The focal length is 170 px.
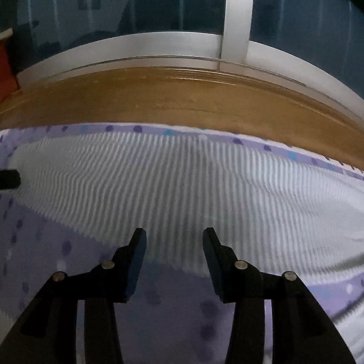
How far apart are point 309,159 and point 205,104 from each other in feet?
0.476

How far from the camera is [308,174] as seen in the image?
0.503 ft

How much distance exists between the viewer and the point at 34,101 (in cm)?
18.5

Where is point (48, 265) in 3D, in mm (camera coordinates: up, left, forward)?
(-69, 110, 99)

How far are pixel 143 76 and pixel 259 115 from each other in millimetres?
137

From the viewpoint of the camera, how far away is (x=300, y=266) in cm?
9.9

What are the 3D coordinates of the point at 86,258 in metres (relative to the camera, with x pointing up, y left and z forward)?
(-0.059, 0.072, 0.108)

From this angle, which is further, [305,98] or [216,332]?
[305,98]

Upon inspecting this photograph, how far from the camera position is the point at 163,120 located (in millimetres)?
199

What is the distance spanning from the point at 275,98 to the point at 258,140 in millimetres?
56

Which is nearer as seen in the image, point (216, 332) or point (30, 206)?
point (216, 332)

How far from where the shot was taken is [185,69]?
0.504 feet

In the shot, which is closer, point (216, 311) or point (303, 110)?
point (216, 311)

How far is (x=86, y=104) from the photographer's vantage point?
0.632ft

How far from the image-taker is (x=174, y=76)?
0.527 ft

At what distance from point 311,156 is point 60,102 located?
14.14 inches

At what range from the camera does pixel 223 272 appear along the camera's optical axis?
2.95 inches
